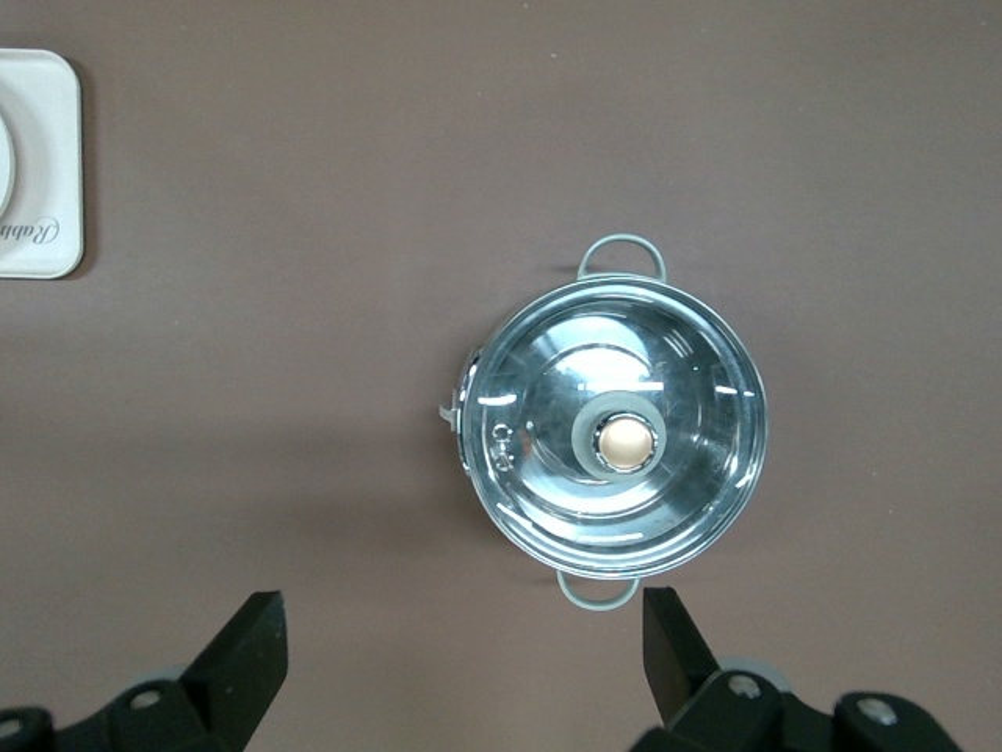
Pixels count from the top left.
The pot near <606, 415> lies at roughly 43.7 cm from the camera.
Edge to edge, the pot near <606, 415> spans 24.8 cm.
